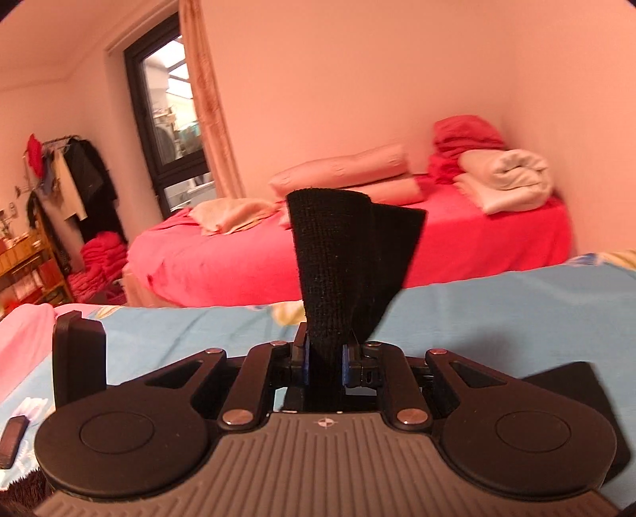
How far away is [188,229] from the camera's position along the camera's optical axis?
126.1cm

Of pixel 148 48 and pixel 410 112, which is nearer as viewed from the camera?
pixel 410 112

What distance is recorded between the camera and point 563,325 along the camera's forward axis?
0.284 metres

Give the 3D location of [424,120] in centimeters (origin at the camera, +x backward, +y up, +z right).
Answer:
(-121.9, 64.5, 47.3)

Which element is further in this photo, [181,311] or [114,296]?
[114,296]

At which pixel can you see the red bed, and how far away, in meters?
[457,239], 0.768 meters

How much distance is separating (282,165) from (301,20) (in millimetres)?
794

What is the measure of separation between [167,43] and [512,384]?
2470mm

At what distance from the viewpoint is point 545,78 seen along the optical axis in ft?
2.028

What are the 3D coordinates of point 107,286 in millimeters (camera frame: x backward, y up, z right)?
(-1877, -216, -1692)

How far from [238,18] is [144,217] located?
1553mm

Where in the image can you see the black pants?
(342, 259)

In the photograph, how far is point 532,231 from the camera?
2.333 feet

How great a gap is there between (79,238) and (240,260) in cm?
194.1

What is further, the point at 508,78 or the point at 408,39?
the point at 408,39

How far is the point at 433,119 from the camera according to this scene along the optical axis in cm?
120.7

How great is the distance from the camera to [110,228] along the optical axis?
192.4cm

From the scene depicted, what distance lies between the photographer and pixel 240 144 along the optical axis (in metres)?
1.470

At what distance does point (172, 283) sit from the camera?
106.2cm
